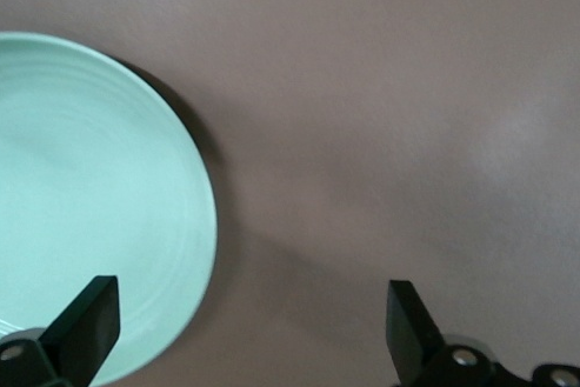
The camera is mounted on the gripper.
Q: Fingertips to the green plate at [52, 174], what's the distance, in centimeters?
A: 15.9 centimeters.
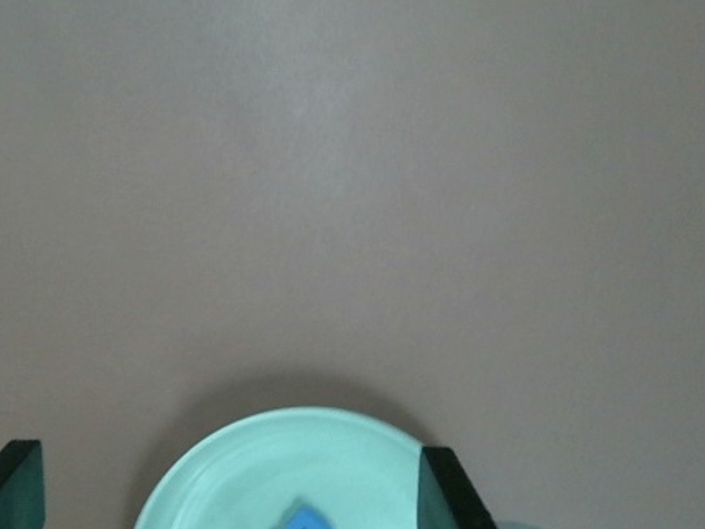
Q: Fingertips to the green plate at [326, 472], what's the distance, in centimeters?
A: 21.0 centimeters.
